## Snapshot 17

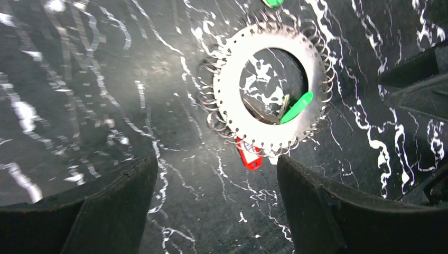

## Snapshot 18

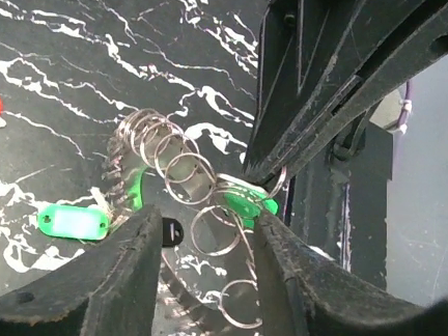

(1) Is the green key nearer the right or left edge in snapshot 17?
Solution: right
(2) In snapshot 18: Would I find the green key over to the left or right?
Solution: left
